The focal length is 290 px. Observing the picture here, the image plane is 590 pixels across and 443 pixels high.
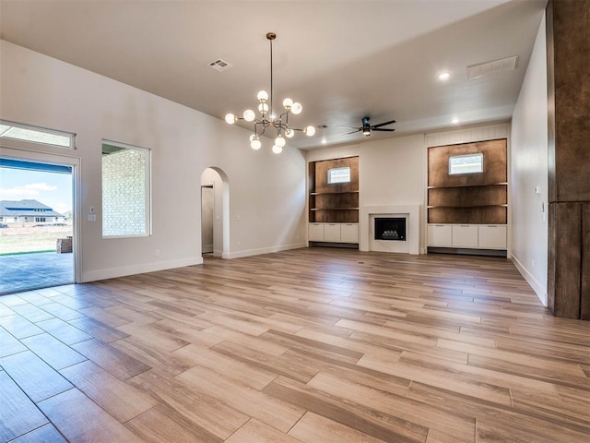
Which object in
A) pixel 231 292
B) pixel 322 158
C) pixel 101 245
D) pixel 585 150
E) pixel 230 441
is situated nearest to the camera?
pixel 230 441

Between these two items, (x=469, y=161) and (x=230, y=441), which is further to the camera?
(x=469, y=161)

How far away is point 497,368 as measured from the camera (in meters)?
2.03

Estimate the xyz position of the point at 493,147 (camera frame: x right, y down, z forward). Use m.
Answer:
(5.26, -1.96, 7.80)

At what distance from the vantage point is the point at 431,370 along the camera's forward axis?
79.1 inches

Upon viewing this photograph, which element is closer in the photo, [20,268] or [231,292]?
[231,292]

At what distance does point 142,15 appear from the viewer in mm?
3523

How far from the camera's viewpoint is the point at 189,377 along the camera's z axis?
1.94 metres

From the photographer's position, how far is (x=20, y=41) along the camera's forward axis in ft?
13.2

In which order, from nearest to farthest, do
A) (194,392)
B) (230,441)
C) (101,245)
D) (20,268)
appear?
(230,441) → (194,392) → (101,245) → (20,268)

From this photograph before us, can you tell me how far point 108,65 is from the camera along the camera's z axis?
469cm

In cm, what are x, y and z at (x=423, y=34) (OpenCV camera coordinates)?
(170, -246, 389)

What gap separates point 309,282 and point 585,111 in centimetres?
386

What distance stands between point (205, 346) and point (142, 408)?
80 cm

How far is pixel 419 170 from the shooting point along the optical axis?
8469 mm

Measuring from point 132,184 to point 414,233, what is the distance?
716 centimetres

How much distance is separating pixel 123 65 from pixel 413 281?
19.0ft

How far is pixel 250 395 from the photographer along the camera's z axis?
1742mm

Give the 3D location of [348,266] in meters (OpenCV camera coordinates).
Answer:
(1.16, 0.96, 6.34)

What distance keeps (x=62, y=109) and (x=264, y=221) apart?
514cm

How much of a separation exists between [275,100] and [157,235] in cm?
363

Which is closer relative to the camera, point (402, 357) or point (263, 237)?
point (402, 357)

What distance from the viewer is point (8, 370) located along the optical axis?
2.05 meters
